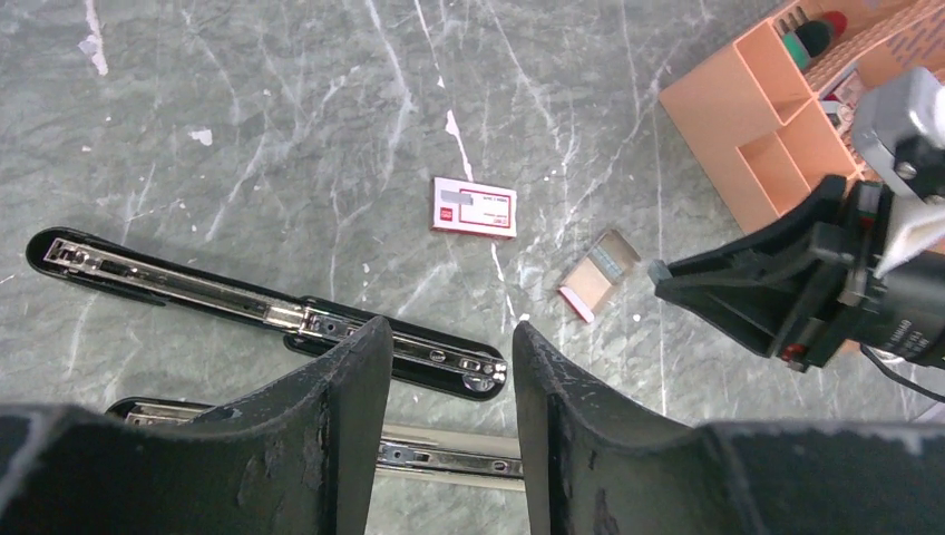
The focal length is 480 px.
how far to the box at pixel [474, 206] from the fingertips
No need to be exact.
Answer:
Around 23 cm, I'd say.
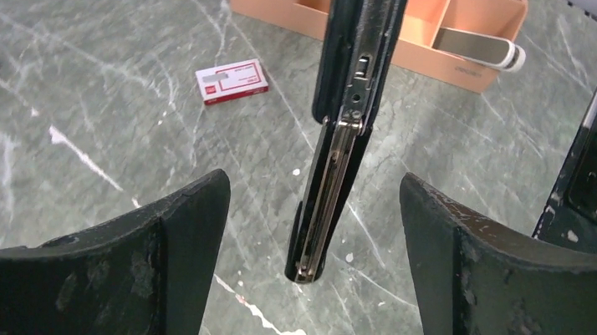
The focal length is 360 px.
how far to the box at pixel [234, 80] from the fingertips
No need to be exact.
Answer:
Around 26 cm, I'd say.
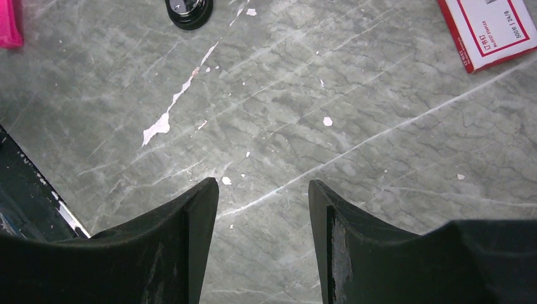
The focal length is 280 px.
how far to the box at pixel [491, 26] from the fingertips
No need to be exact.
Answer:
Around 18 cm, I'd say.
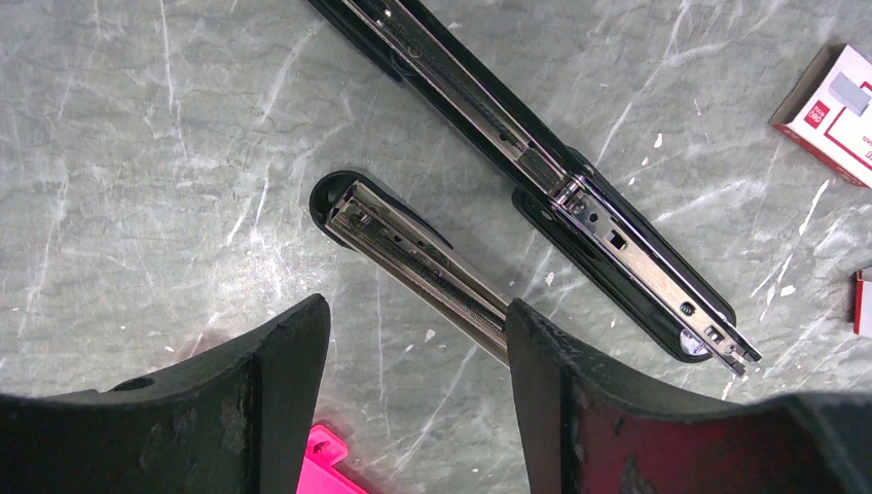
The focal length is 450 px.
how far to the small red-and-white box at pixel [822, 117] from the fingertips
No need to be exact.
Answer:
Around 21 cm, I'd say.
